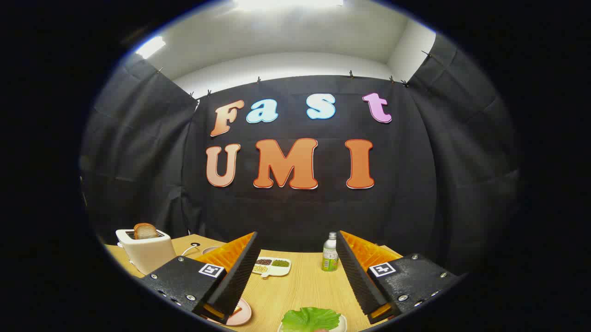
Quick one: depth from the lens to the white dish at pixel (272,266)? I'd say 47.9 cm.
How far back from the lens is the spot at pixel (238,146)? About 96.3 cm.
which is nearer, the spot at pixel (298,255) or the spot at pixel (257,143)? The spot at pixel (298,255), it seems.
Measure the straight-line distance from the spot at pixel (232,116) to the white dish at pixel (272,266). It comes to 118.5 cm.
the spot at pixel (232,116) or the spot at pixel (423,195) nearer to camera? I'd say the spot at pixel (423,195).
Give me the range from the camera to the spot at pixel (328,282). The depth is 37.2 cm.
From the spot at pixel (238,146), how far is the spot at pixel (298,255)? I'd say 84.7 cm.
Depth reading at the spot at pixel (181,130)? About 103.3 cm.
